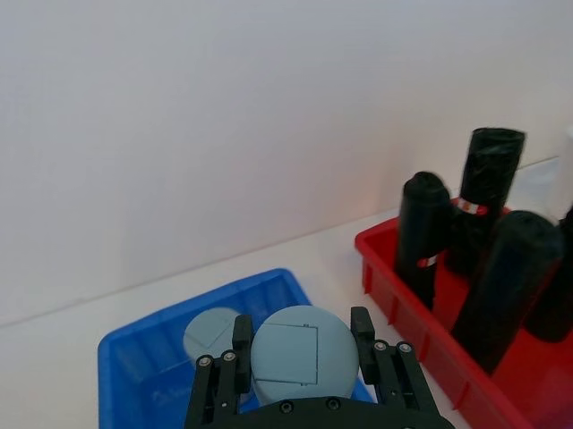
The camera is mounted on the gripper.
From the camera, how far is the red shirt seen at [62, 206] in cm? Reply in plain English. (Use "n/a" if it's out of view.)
n/a
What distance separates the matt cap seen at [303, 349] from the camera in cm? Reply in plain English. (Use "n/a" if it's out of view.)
The photo places the matt cap seen at [303, 349] at a depth of 16.1 centimeters.
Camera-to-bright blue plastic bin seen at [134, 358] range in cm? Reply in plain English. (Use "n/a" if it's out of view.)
The bright blue plastic bin seen at [134, 358] is at a depth of 30.9 centimeters.
